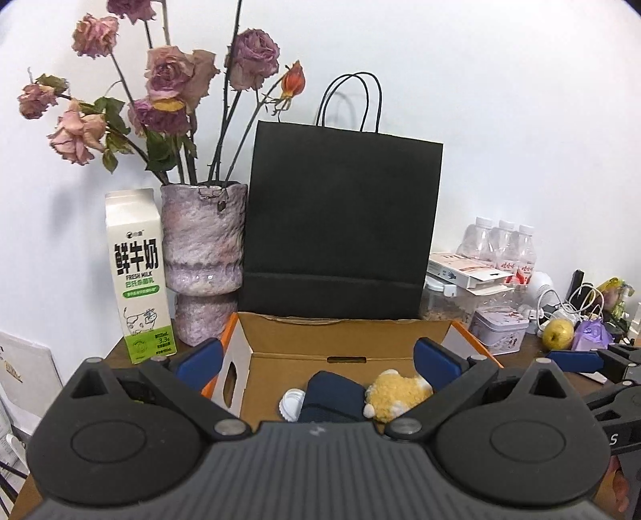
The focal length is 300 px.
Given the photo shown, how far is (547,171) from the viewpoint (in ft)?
1.632

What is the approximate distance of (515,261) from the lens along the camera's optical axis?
507 mm

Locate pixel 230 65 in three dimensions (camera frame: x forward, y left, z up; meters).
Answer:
(0.246, 0.090, 0.206)

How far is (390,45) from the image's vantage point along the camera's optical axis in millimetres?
405

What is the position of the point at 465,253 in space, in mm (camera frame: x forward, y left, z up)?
(518, -276, 26)

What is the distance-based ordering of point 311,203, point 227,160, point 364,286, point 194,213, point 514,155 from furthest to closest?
1. point 514,155
2. point 227,160
3. point 364,286
4. point 311,203
5. point 194,213

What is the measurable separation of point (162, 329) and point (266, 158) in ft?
0.877

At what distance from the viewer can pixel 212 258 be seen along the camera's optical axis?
0.362 metres

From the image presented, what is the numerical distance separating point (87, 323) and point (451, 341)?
0.706m

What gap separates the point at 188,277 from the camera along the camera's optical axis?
36.2 centimetres

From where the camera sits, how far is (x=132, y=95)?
1.254ft

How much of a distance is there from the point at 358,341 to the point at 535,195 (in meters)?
0.499

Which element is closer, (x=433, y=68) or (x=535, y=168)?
(x=433, y=68)

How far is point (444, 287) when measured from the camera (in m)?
0.410

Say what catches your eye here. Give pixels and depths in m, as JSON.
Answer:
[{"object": "matte black paper bag", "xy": [344, 224], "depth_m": 0.383}, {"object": "smooth navy pouch", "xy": [332, 400], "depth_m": 0.289}, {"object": "white ribbed cap", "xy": [292, 404], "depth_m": 0.291}, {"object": "open corrugated cardboard box", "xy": [344, 340], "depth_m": 0.414}, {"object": "fuzzy yellow plush toy", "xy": [394, 394], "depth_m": 0.286}, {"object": "glossy milk carton", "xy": [138, 276], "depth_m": 0.324}]

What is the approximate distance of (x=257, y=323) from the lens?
0.395 metres

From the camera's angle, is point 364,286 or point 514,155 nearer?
point 364,286

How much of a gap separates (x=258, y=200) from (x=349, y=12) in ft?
1.255
